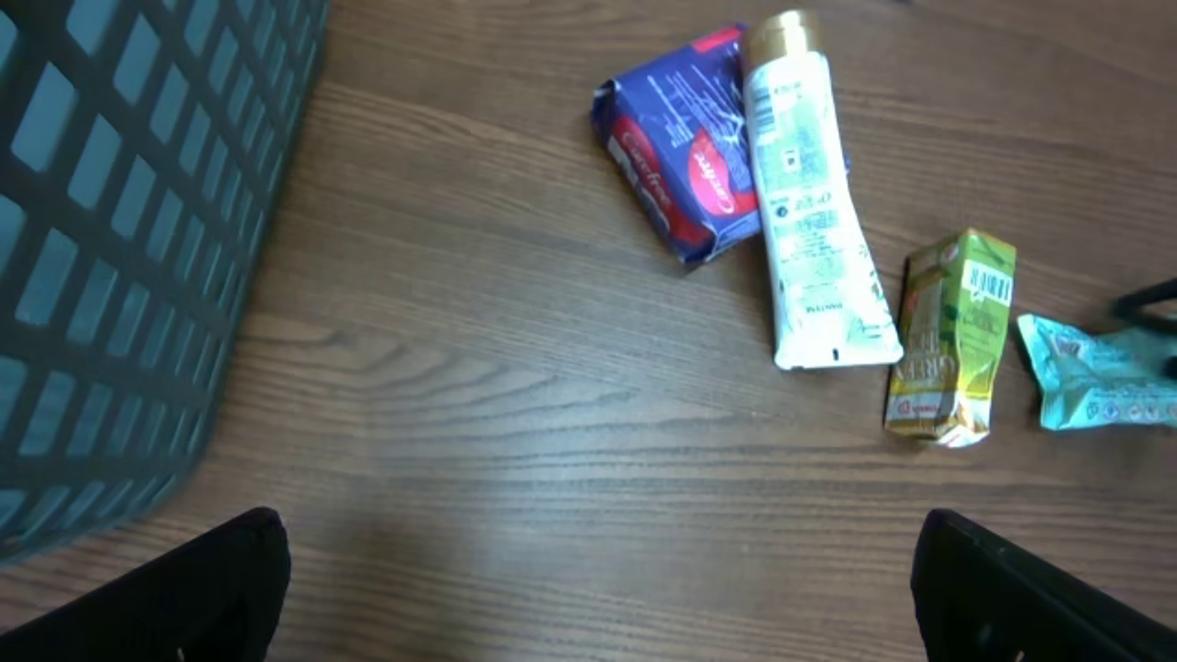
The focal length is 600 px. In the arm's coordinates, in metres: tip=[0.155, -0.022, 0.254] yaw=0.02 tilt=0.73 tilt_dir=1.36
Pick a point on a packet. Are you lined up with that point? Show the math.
Packet: pixel (959, 293)
Where the gripper would land if it went straight down: (497, 501)
Gap right in the image ≈ 0.280 m
Gap up in the image ≈ 0.127 m
Image right, in the arm's axes = (cos(yaw), sin(yaw)) = (cos(0.02), sin(0.02)) = (1.000, 0.020)
Image up, in the arm's axes = (-sin(yaw), cos(yaw)) = (-0.020, 1.000)
Move = gap right × image right + gap up × image up = 0.280 × (1.000, 0.020) + 0.127 × (-0.020, 1.000) = (0.277, 0.133) m
Target = tip + move = (0.155, -0.022) + (0.277, 0.133) = (0.432, 0.111) m
Length of the move = √(0.277² + 0.133²) = 0.307 m
Lined up (within 0.02 m)? 0.307 ≥ 0.02, so no
